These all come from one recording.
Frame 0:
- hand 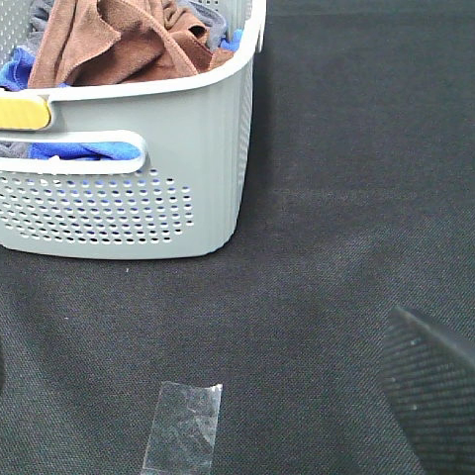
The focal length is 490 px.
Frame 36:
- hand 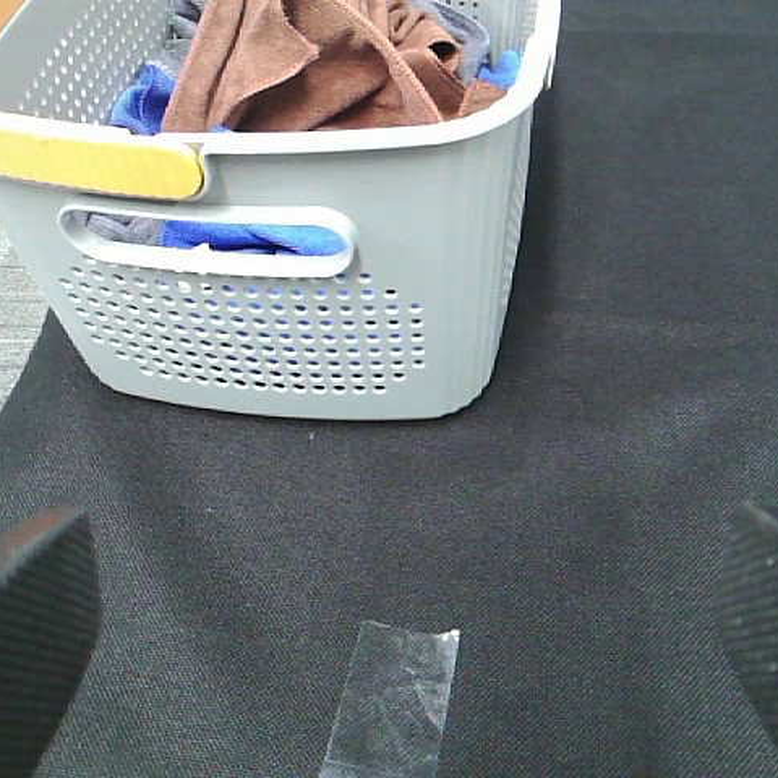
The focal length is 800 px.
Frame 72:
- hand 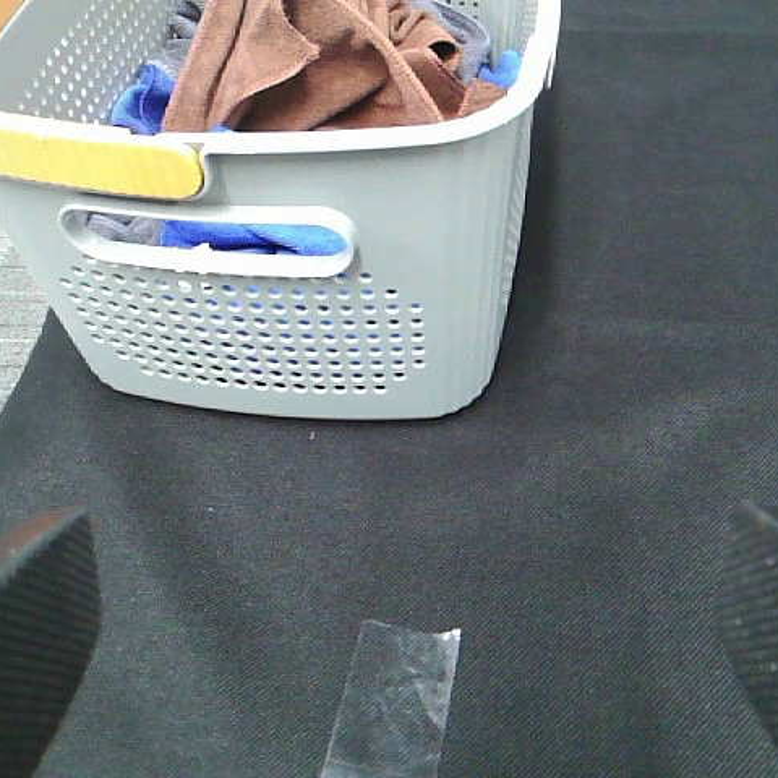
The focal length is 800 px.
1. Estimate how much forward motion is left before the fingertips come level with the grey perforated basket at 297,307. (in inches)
9.3 in
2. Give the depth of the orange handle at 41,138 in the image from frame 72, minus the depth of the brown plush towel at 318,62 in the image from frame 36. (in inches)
-6.4 in
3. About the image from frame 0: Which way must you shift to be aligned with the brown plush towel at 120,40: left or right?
Left
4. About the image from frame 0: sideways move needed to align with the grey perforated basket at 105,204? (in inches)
2.4 in left
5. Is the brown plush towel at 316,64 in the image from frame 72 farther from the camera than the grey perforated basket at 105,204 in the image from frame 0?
Yep
